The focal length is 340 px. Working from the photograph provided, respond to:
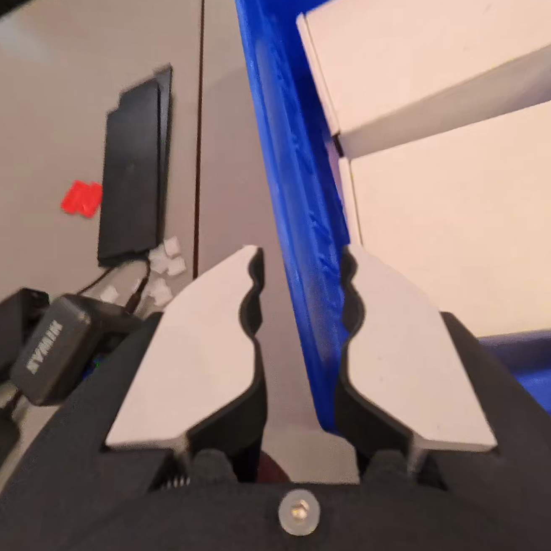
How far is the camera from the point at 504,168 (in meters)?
0.148

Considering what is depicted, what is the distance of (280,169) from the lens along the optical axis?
15.1cm

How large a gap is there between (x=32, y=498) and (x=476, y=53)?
23.8 cm

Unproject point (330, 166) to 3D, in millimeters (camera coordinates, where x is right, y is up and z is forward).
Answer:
(40, 77, 237)

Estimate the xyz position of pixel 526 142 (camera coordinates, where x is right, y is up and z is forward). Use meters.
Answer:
(0.117, 0.062, 0.147)

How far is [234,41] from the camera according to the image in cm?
34.1

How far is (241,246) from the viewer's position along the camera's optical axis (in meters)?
0.270

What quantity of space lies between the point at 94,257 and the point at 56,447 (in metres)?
0.325

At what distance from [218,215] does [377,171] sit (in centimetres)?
15.3

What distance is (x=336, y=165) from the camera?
9.35 inches

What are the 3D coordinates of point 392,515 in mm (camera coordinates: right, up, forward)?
(17, -34, 47)

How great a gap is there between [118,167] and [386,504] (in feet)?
1.293

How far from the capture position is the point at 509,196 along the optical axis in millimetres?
144

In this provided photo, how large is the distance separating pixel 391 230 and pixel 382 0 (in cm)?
15.4

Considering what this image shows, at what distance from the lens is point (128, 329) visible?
279 millimetres

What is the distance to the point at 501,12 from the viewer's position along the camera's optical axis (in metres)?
0.169

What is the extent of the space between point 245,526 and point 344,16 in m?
0.265

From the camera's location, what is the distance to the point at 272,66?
193 millimetres
